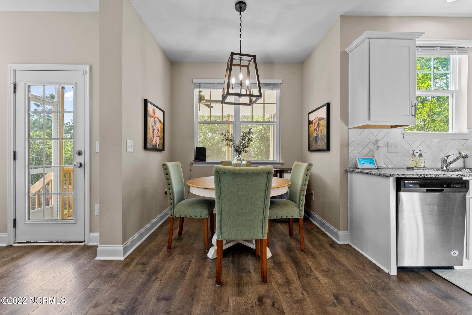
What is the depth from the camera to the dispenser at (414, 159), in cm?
210.1
